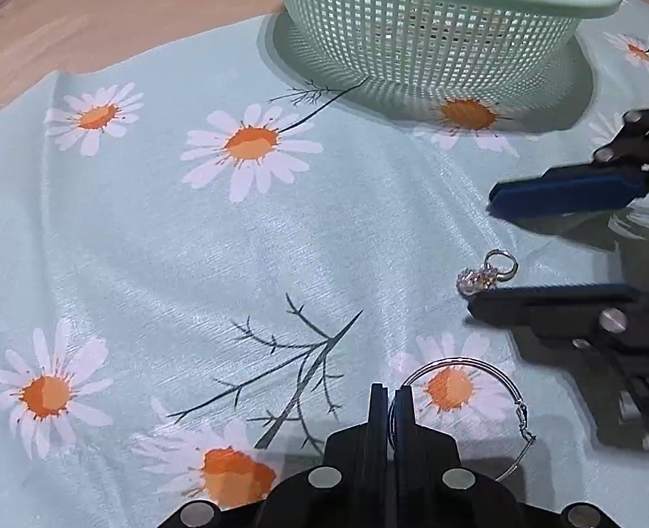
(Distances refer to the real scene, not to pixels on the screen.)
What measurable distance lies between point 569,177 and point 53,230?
20.9cm

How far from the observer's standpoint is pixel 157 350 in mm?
125

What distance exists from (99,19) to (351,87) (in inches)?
11.00

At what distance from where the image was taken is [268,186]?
0.16 m

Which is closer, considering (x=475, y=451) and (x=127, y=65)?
(x=475, y=451)

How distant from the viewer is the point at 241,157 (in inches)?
6.56

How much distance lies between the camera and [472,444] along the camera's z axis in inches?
4.17

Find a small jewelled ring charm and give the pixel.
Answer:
[487, 272]

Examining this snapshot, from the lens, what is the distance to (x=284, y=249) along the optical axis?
14.3cm

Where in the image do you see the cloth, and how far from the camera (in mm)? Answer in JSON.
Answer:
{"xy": [190, 266], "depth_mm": 141}

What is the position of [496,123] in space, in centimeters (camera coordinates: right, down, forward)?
(8.1, -7.0, 17.7)

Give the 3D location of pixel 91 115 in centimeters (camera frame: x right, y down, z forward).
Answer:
(-13.2, -8.3, 18.8)

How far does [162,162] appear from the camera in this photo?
0.17m

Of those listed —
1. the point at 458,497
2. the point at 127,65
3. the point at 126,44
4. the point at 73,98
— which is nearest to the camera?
the point at 458,497

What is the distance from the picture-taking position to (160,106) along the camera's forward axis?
18.9 centimetres

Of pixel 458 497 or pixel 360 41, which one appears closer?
pixel 458 497

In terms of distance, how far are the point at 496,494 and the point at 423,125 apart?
0.16 metres

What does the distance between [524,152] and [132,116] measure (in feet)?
0.64

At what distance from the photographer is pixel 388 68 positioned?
0.585 feet

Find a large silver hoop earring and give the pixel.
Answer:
(510,398)
